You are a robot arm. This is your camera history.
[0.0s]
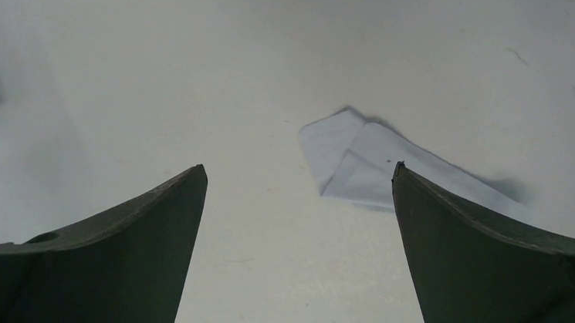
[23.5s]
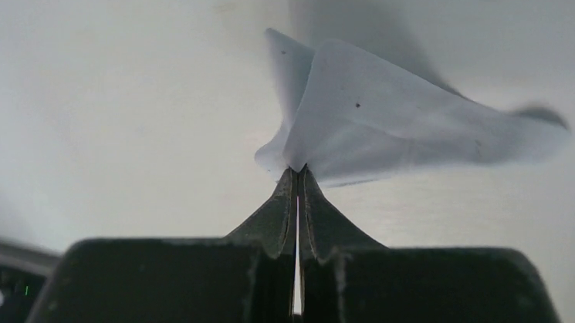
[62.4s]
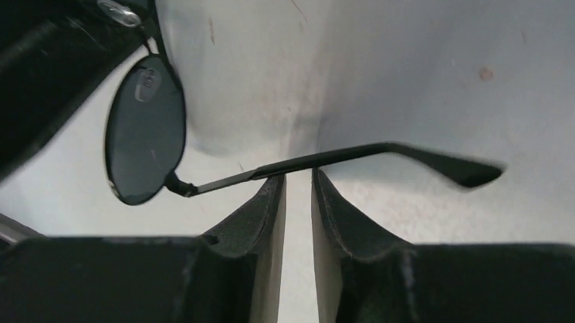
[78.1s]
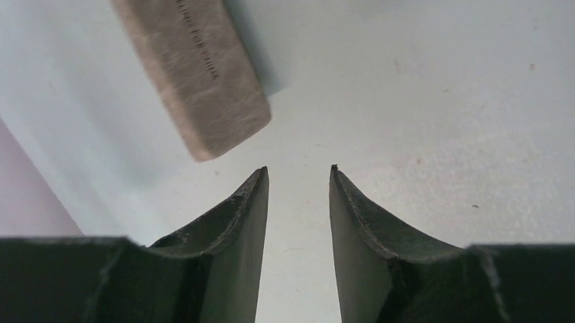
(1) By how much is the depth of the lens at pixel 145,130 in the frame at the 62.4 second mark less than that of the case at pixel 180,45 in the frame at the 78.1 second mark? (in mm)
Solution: 54 mm
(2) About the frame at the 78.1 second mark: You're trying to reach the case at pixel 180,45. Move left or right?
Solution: Left
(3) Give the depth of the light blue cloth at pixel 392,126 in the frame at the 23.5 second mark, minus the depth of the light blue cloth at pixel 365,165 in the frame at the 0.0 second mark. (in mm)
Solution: -88 mm
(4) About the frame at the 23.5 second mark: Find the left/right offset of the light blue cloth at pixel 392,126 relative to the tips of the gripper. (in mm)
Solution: Right: 50 mm
